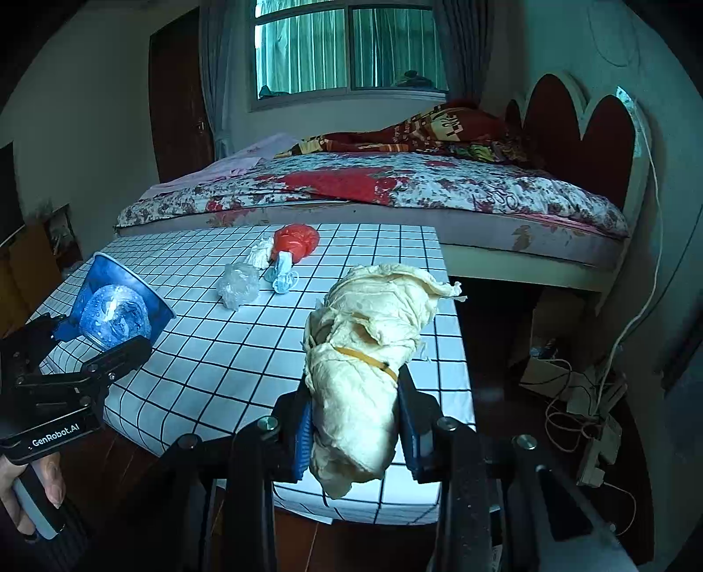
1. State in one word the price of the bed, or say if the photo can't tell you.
Unknown
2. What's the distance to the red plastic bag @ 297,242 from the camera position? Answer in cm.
44.2 cm
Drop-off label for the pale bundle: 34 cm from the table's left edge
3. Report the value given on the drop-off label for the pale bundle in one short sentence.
The label gives 34 cm.
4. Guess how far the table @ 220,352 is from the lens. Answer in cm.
29.6 cm
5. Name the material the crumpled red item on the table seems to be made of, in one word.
Plastic
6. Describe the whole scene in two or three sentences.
A bedroom is seen from above a table with a black-and-white grid covering, where crumpled bags lie and a pale cloth-like bundle with a yellowish band is held between two gripper jaws. On the left, another gripper holds a blue container with crumpled clear plastic in it. Behind the table are a bed with floral bedding and a curtained window.
